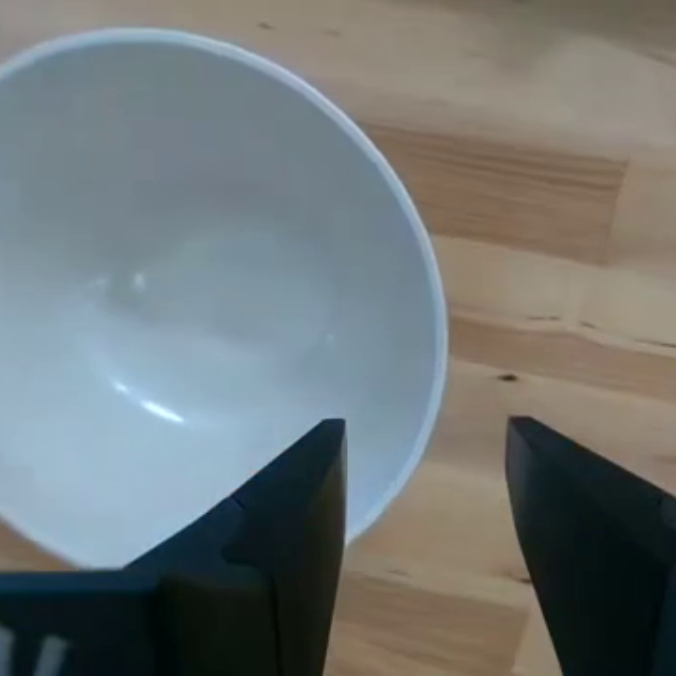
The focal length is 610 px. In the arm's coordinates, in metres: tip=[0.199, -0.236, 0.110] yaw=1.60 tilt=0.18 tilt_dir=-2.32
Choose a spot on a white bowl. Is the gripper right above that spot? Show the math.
White bowl: pixel (166, 291)
Going straight down, the gripper lands at: (447, 313)
Offset right in the picture ~ -0.107 m
Offset up in the picture ~ 0.007 m
Picture right, in the arm's axes = (cos(yaw), sin(yaw)) = (cos(1.60), sin(1.60)) = (-0.029, 1.000)
Picture up, in the arm's axes = (-sin(yaw), cos(yaw)) = (-1.000, -0.029)
Move = offset right * picture right + offset up * picture up = -0.107 * (-0.029, 1.000) + 0.007 * (-1.000, -0.029) = (-0.004, -0.107) m
Target = tip + move = (0.199, -0.236) + (-0.004, -0.107) = (0.195, -0.343) m
Distance to move = sqrt((-0.004)**2 + (-0.107)**2) = 0.107 m
Lined up (within 0.02 m)? 0.107 >= 0.02, so no
